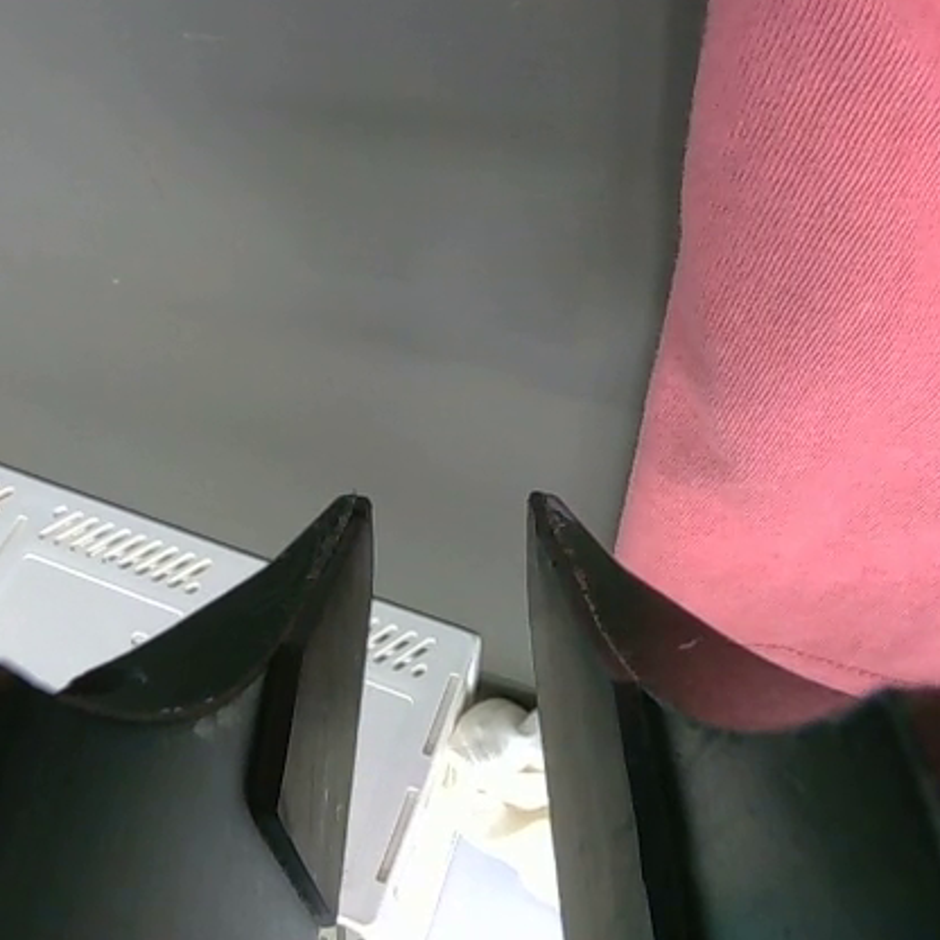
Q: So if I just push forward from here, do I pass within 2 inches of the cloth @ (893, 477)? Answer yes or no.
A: no
